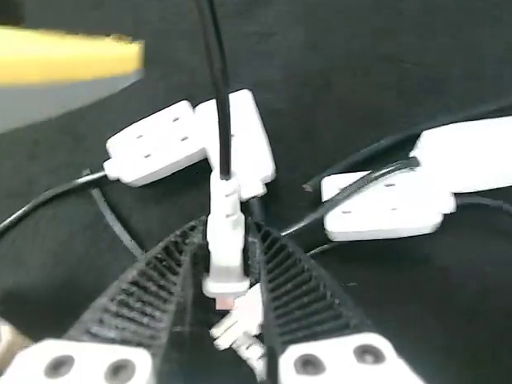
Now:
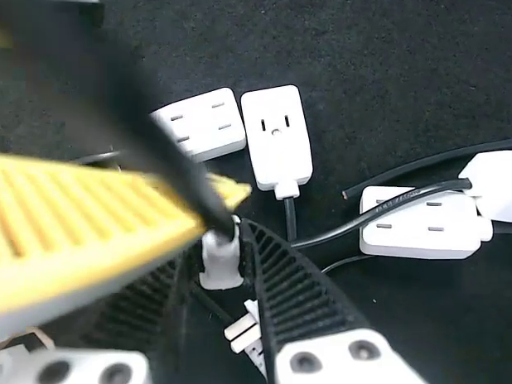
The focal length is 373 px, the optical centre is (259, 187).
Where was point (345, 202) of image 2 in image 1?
[307, 194]
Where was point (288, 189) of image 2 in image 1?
[253, 190]
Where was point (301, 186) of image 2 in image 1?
[266, 184]
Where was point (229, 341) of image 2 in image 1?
[215, 338]
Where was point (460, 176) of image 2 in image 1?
[410, 155]
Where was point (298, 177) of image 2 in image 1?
[261, 176]
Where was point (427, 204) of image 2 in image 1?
[384, 185]
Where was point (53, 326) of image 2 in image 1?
hidden
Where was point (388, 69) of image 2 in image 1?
[332, 62]
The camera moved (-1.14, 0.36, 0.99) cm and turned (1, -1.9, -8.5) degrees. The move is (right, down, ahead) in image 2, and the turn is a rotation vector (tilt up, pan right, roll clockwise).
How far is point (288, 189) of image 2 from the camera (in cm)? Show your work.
Same point in image 1: (253, 190)
Lens distortion: small
Corrected for the turn = (253, 190) rotated by (-1, 1.9, 8.5) degrees = (264, 196)
Shift in x = 264 - 288 = -24 px
Pixels from centre = 264 - 259 = 5 px
Depth = (focal length * move right - pixels from centre * move ahead) / shift = (373 * (-1.14) - 5 * 0.99) / (-24) = (-425.22 - 4.95) / (-24) = -430.17 / (-24) = 17.9 cm
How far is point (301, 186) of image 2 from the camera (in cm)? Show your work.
Same point in image 1: (266, 184)
Lens distortion: small
Corrected for the turn = (266, 184) rotated by (-1, 1.9, 8.5) degrees = (278, 192)
Shift in x = 278 - 301 = -23 px
Pixels from centre = 278 - 259 = 19 px
Depth = (focal length * move right - pixels from centre * move ahead) / shift = (373 * (-1.14) - 19 * 0.99) / (-23) = (-425.22 - 18.81) / (-23) = -444.03 / (-23) = 19.3 cm
